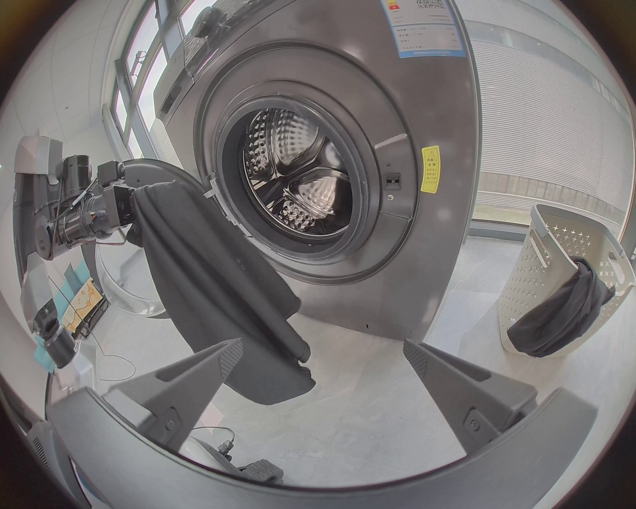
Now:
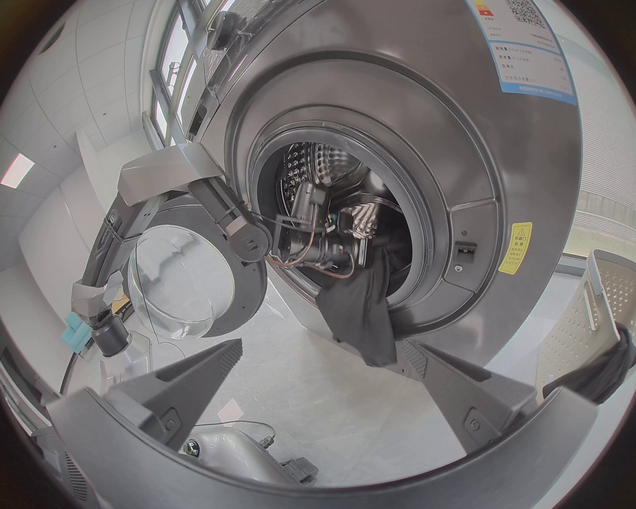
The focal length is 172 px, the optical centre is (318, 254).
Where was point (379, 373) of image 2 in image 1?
[346, 336]
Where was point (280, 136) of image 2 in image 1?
[244, 106]
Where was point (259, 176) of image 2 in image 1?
[224, 143]
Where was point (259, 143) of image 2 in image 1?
[226, 114]
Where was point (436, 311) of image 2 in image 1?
[382, 247]
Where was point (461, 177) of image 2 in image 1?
[378, 121]
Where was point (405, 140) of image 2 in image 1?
[337, 100]
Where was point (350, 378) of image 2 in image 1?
[320, 343]
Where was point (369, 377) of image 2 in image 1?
[337, 340]
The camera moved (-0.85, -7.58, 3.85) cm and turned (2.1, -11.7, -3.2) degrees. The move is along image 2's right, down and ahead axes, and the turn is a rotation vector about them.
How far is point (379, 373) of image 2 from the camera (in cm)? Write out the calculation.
Match in image 1: (346, 336)
Lens distortion: too large to triangulate
Estimated depth ≈ 44.6 cm
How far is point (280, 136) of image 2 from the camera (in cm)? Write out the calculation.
Match in image 1: (244, 106)
Lens distortion: too large to triangulate
Estimated depth ≈ 18.2 cm
